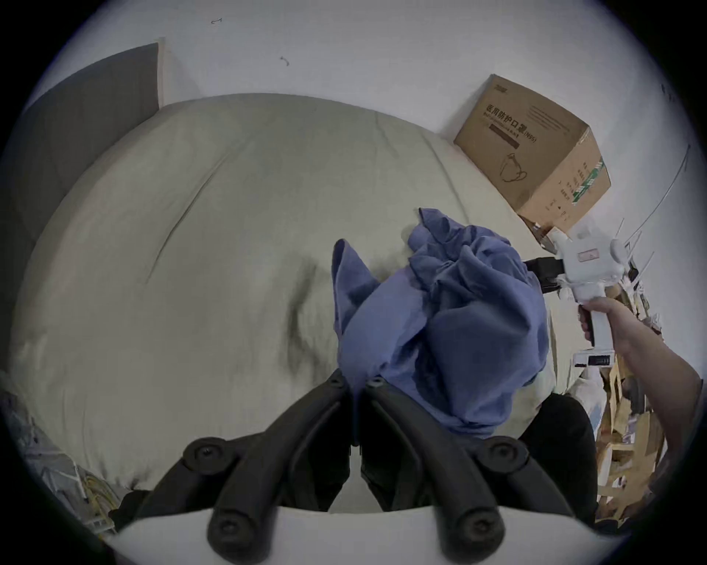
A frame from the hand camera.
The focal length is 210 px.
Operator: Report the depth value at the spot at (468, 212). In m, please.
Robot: Approximately 0.416 m.
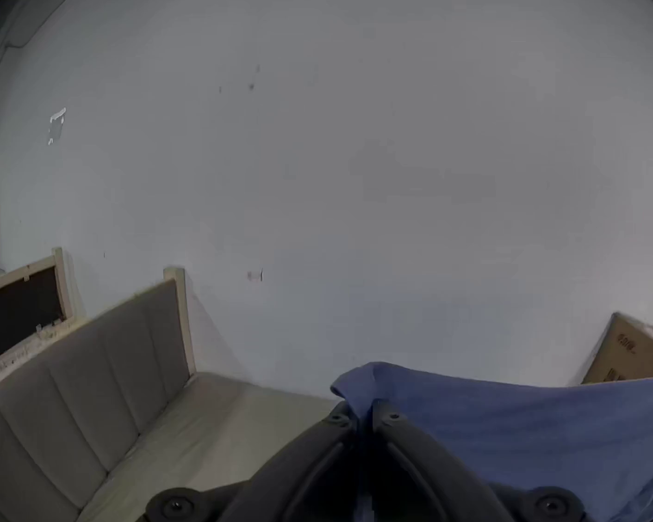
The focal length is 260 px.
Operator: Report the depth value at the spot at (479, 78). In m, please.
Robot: Approximately 0.529 m.
